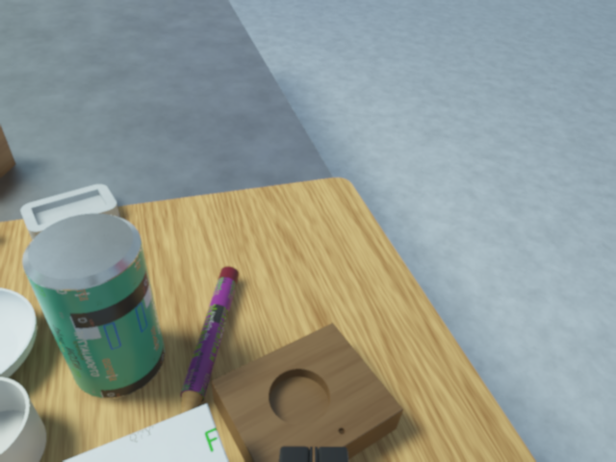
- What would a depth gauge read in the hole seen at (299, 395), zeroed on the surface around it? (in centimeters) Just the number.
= 1.0
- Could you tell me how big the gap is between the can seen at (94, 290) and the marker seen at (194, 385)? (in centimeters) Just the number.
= 2.2
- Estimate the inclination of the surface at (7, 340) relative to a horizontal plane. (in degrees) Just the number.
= 0
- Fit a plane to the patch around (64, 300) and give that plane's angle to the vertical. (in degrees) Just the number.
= 0
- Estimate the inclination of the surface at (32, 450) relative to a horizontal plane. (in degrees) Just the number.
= 89
